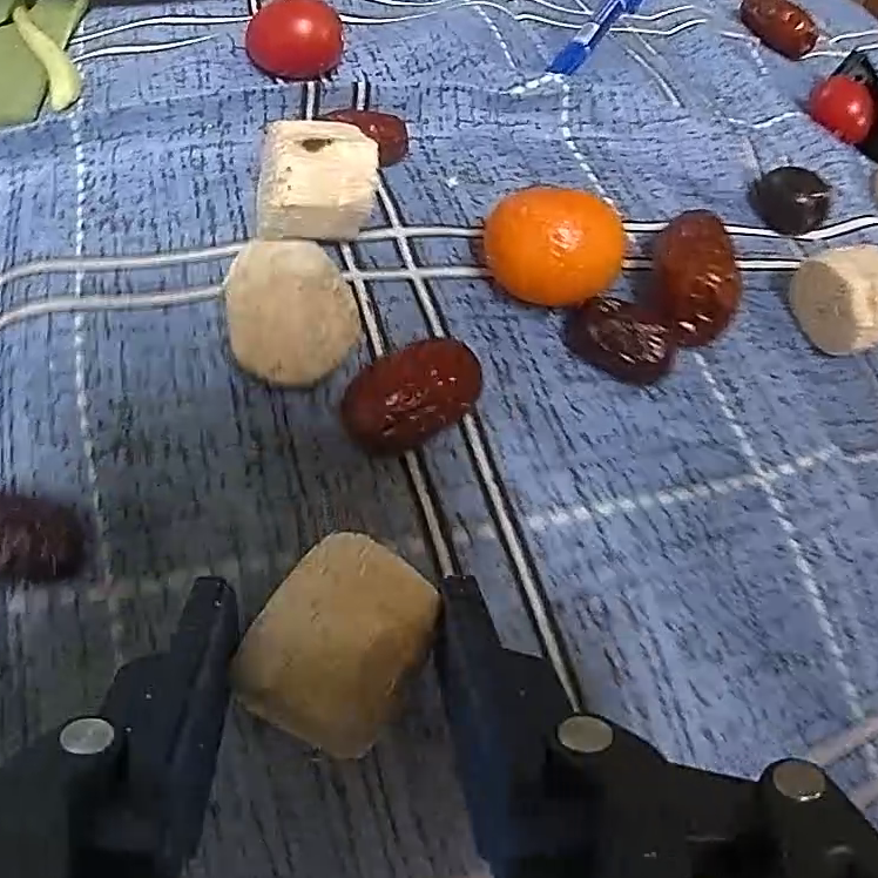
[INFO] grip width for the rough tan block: 25 mm
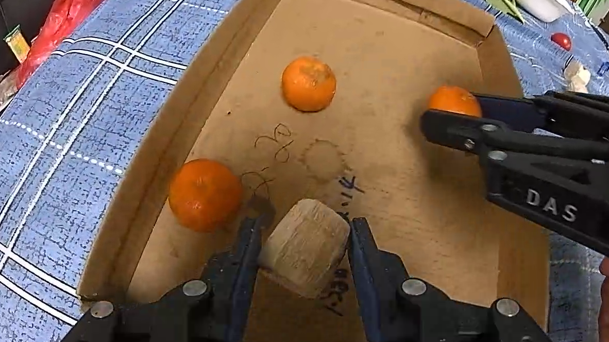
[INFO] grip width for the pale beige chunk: 26 mm
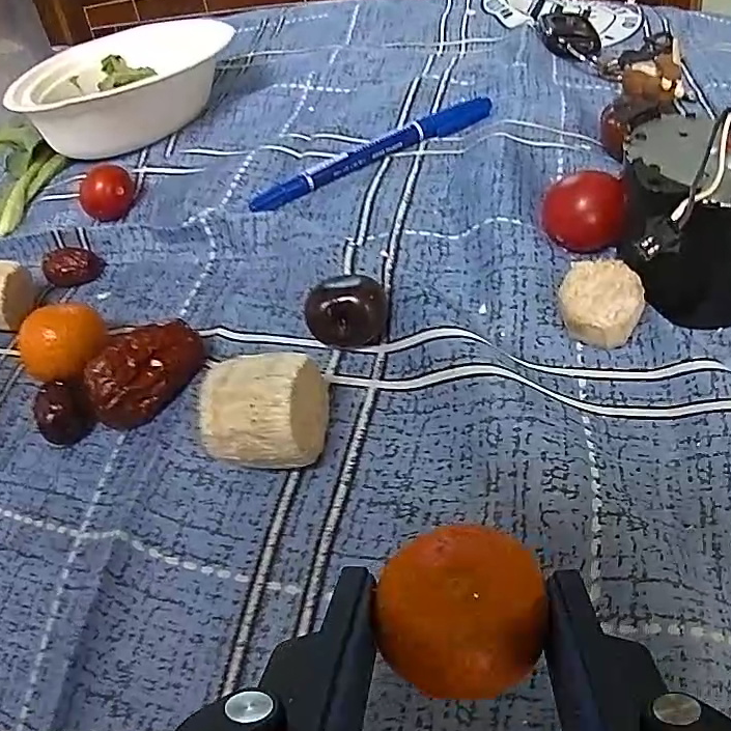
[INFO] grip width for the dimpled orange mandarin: 30 mm
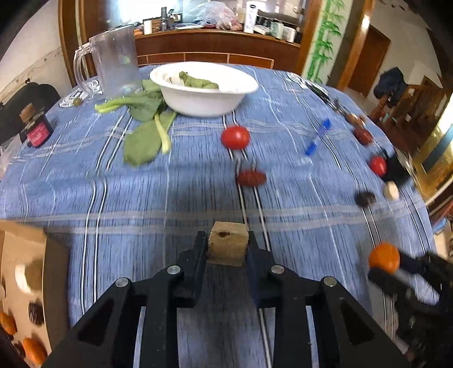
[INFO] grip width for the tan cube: 25 mm
